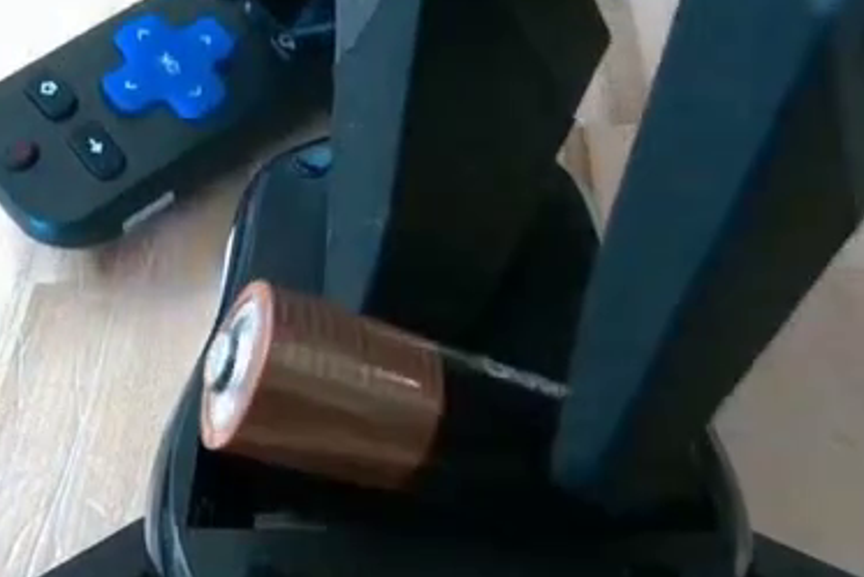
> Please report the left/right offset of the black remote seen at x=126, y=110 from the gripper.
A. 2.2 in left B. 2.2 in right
A
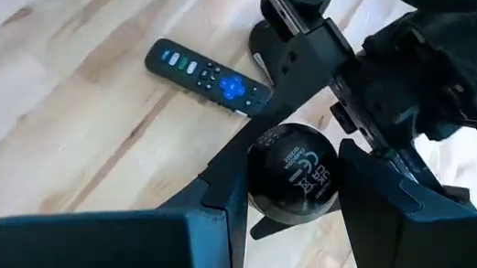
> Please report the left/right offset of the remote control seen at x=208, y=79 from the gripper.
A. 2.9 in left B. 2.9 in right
A
